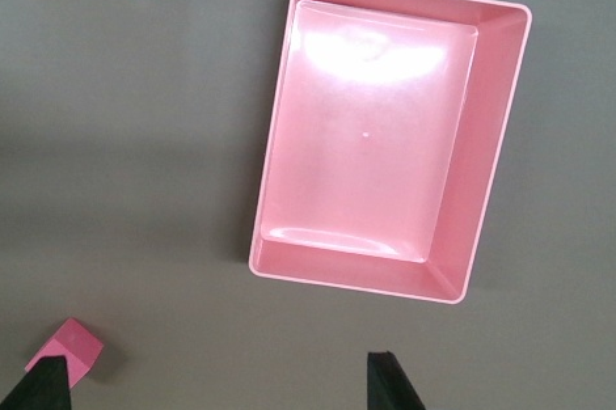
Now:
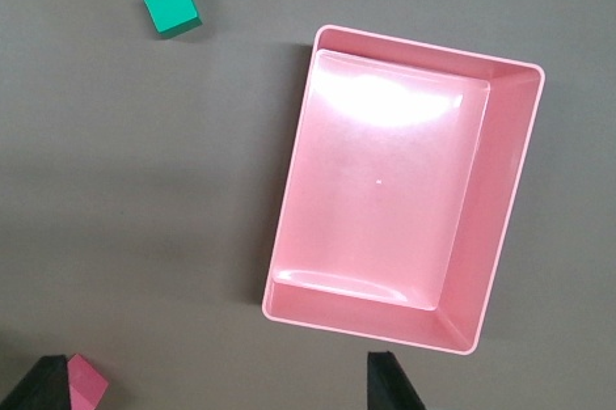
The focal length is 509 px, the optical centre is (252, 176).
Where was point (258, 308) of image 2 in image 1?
[245, 265]
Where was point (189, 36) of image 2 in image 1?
out of view
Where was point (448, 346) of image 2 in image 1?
[438, 296]
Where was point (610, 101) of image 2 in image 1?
[601, 43]
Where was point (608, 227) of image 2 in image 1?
[600, 172]
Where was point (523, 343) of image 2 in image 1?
[514, 292]
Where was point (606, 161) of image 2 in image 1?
[597, 105]
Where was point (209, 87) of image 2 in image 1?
[188, 43]
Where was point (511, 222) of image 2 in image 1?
[501, 170]
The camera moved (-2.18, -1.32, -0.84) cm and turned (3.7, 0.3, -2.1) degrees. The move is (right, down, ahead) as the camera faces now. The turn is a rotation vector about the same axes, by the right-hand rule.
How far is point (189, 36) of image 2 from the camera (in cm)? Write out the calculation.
In image 1: out of view, so can't triangulate
Depth ≈ 61.8 cm
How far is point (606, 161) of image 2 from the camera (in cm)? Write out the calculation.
In image 1: (597, 105)
Lens distortion: small
Corrected for the turn = (597, 105) rotated by (-3.7, -0.3, 2.1) degrees = (593, 151)
Disparity in x = 593 - 606 = -13 px
Pixels from centre = 593 - 252 = 341 px
Depth = (focal length × move right - pixels from centre × move ahead) / disparity = (509 × (-2.18) - 341 × (-0.84)) / (-13) = (-1109.62 - (-286.44)) / (-13) = -823.18 / (-13) = 63.3 cm
